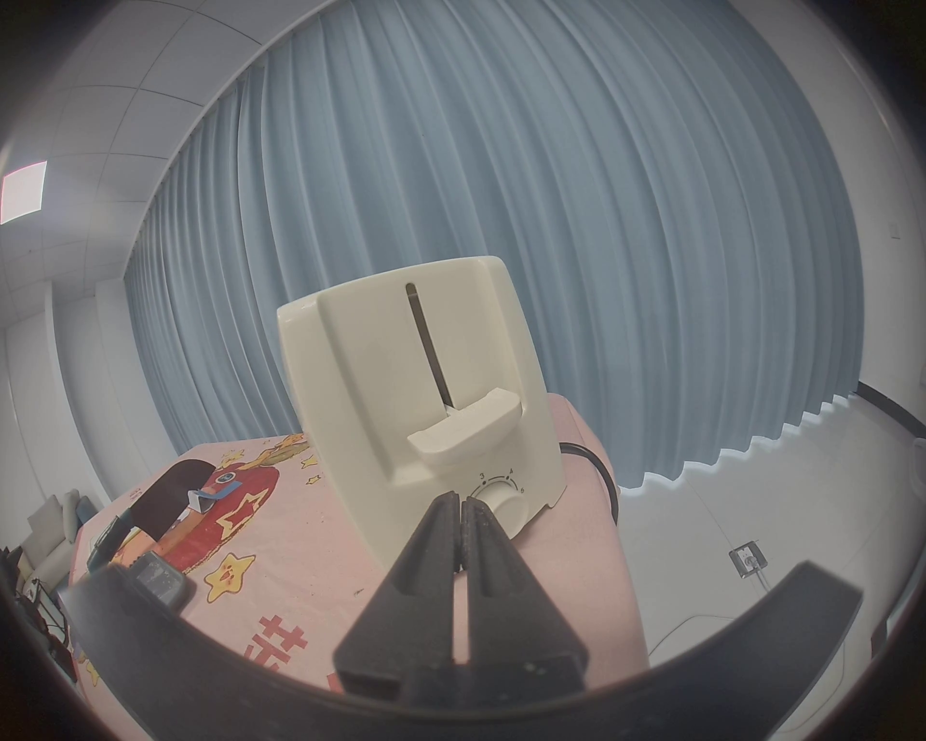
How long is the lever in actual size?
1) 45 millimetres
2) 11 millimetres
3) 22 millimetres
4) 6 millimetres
1)
